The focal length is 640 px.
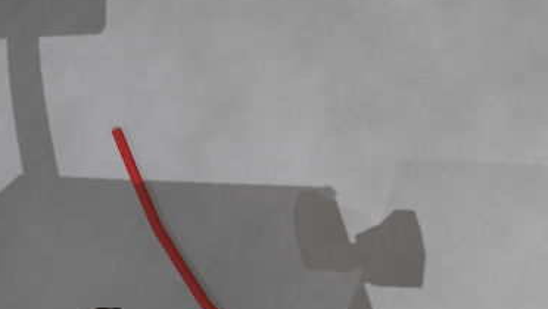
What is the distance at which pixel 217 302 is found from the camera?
237 mm

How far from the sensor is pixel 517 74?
0.230 meters

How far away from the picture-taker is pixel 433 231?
0.223 meters

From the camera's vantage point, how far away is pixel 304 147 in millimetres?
244

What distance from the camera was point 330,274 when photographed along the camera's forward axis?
9.01 inches
